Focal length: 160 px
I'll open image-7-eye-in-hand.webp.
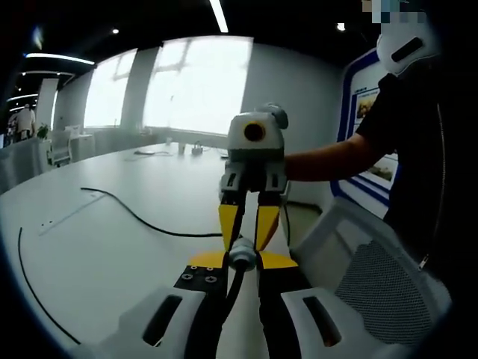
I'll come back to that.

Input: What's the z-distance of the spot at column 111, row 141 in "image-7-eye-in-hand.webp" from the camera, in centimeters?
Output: I'd say 239 cm.
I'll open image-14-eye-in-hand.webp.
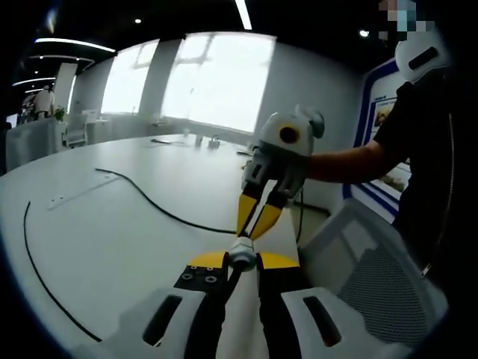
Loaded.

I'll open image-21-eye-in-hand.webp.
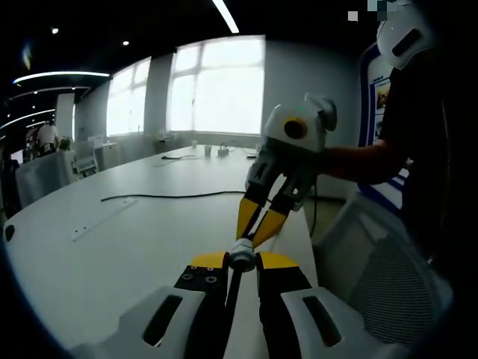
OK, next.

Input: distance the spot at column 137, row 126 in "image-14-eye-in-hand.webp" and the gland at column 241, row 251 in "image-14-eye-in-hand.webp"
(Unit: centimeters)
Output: roughly 329 cm
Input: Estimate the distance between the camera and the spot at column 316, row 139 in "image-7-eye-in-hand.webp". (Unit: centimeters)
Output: 222 cm, roughly.
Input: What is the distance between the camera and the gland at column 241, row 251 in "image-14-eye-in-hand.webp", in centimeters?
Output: The camera is 11 cm from the gland at column 241, row 251 in "image-14-eye-in-hand.webp".
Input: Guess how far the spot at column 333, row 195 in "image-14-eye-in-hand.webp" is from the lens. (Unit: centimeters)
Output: Somewhere near 238 cm.
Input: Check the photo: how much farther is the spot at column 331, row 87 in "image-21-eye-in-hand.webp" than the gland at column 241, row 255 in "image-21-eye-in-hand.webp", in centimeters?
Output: It's 171 cm farther away.
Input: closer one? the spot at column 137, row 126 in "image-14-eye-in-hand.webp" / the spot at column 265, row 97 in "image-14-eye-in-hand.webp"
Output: Closer: the spot at column 265, row 97 in "image-14-eye-in-hand.webp"
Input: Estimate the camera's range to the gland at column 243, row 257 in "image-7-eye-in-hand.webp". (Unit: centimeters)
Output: I'd say 11 cm.
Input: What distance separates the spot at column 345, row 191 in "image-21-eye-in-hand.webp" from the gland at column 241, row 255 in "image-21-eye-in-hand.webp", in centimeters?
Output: About 281 cm, straight-line.
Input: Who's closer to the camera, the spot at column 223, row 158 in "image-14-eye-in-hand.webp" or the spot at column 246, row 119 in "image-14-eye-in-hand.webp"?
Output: Going with the spot at column 223, row 158 in "image-14-eye-in-hand.webp".
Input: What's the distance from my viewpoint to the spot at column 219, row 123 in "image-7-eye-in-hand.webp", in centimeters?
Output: Maybe 234 cm.
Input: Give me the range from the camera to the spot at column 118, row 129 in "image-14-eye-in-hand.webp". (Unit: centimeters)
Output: Close to 259 cm.
